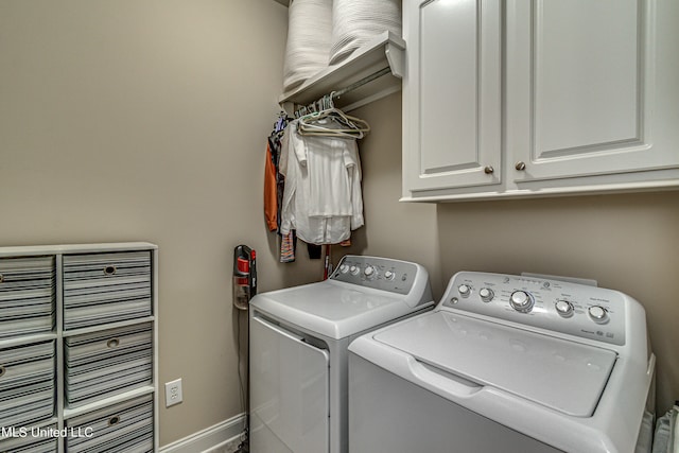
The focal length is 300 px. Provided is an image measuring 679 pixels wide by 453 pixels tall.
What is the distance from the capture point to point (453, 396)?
2.30 feet

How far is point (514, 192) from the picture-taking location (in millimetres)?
1045

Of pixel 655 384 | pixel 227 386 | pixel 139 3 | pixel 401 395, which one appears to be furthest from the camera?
pixel 227 386

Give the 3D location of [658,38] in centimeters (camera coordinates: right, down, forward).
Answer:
(82, -48, 77)

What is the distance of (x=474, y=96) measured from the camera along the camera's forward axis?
1.12m

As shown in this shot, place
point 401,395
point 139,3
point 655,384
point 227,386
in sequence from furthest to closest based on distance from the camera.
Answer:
point 227,386
point 139,3
point 655,384
point 401,395

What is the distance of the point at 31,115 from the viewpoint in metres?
1.20

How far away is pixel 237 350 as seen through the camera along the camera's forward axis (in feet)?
5.80

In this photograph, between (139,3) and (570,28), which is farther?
(139,3)

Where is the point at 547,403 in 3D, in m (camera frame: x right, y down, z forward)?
(0.43, 0.36, 0.62)

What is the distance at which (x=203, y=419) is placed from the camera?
164 centimetres

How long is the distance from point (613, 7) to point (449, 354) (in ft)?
3.49

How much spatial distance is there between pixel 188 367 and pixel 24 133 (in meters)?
1.26

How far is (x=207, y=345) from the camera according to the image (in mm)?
1657

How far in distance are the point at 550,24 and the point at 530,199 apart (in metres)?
0.65

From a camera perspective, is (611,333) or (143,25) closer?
(611,333)

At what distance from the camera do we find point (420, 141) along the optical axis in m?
1.30

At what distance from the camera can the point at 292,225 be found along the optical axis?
1755mm

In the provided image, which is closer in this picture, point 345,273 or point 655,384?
point 655,384

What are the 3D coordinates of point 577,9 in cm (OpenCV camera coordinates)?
(71, -64, 89)

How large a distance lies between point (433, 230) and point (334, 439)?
109 cm

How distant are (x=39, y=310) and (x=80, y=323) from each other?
0.13 metres

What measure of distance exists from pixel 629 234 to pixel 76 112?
2239 mm
